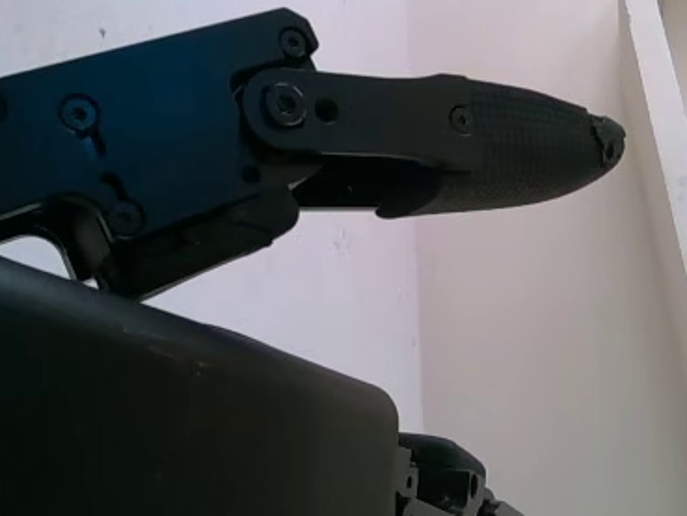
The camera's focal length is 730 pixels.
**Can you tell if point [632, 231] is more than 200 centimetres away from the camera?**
no

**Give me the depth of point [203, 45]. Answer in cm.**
About 9.2 centimetres from the camera.

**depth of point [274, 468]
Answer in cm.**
About 7.8 centimetres.

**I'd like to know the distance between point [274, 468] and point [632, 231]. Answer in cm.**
roughly 79.4 centimetres

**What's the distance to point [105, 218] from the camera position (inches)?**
3.3 inches or so.

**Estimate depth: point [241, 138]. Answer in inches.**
Roughly 3.7 inches.

